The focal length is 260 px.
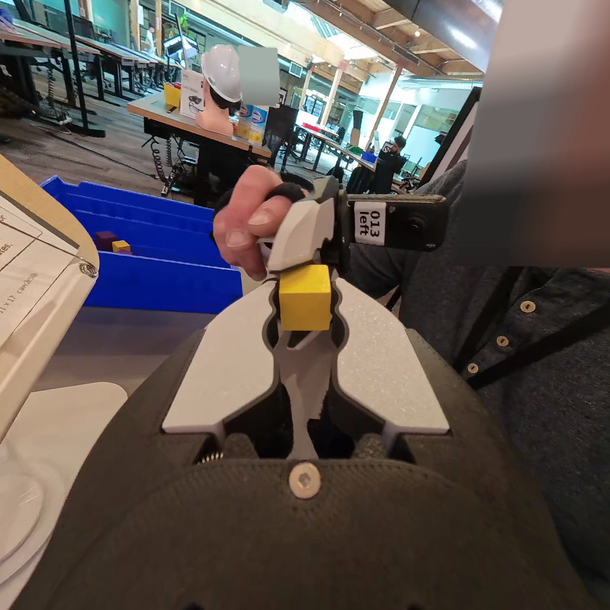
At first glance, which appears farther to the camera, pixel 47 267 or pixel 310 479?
pixel 47 267

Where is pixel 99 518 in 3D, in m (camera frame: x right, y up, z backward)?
(-0.038, -0.039, -0.047)

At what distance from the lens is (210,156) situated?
155.6 cm

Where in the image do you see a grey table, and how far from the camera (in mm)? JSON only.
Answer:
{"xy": [109, 333], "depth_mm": 346}

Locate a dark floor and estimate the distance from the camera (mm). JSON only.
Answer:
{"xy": [49, 155], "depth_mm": 2292}

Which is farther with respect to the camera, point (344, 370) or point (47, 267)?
point (47, 267)

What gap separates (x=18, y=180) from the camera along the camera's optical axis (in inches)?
7.42

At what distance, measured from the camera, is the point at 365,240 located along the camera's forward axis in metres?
0.248

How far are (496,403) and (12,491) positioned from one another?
1.477 feet

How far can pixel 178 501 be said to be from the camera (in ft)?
0.151

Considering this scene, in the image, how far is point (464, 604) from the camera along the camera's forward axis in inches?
1.42

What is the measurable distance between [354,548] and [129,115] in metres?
6.236

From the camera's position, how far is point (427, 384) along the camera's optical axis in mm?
72

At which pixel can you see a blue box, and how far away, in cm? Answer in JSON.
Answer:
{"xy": [159, 283], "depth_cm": 36.4}

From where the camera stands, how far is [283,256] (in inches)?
4.81

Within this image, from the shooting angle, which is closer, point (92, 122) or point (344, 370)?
point (344, 370)

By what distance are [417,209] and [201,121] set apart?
167.8cm

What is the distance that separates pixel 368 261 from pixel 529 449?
0.991 ft

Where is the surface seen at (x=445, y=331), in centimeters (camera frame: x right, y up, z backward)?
(18.7, -3.6, -33.9)

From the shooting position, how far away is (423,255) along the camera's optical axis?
0.371 meters
